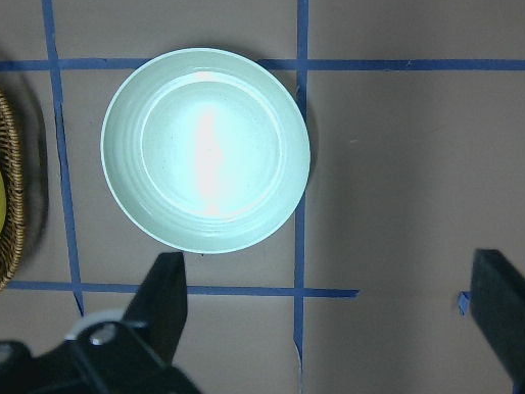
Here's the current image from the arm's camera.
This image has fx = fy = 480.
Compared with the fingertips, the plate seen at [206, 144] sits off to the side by 102 millimeters left.
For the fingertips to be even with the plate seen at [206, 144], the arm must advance 303 millimeters.
